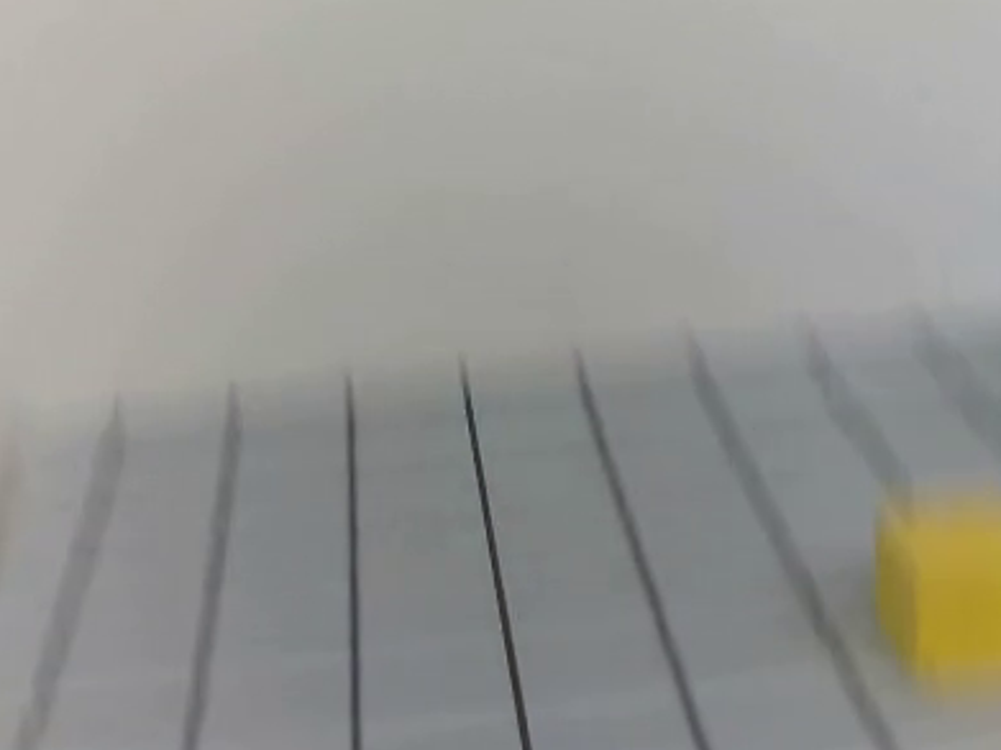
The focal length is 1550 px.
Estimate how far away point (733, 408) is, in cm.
63.4
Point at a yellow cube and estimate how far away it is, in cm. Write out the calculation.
Pixel: (956, 561)
Endpoints: (953, 498), (963, 693)
Size in the image = √((963 - 953)² + (693 - 498)²) = 195 px
True size ≈ 5.8 cm
Distance from the camera = focal length × true size / size in the image = 1550 × 5.8 / 195 = 46.1 cm
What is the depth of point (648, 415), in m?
0.63
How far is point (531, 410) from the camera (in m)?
0.65
